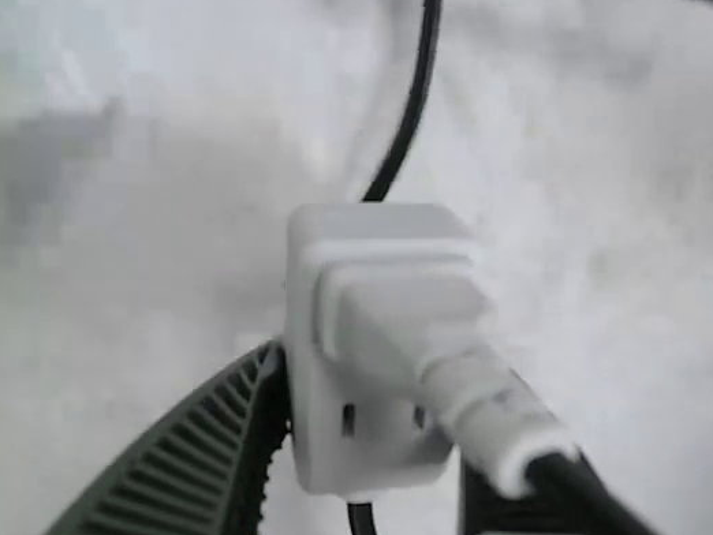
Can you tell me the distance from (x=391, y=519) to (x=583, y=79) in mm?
140

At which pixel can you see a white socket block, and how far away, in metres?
(373, 456), 0.115 metres

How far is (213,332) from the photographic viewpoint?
0.171 metres

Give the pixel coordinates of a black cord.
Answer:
[424, 71]

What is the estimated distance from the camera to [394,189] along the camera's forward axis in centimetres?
15.1

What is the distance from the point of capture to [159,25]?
136 mm

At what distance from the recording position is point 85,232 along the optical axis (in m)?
0.159

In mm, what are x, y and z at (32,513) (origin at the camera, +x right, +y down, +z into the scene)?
(-105, 80, 201)

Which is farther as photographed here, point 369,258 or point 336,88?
point 336,88

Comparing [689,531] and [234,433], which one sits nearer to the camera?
[234,433]

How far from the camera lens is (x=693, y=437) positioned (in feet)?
0.595

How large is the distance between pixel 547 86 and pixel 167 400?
0.133 m

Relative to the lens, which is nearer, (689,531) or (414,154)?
(414,154)

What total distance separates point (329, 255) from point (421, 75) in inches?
2.39

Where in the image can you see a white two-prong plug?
(414,315)

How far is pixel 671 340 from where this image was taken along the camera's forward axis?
0.552ft

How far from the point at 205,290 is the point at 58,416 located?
6.5cm

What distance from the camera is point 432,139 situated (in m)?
0.146

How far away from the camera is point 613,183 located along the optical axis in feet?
0.492

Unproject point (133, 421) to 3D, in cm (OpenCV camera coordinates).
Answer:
(-6.6, 4.6, 18.4)
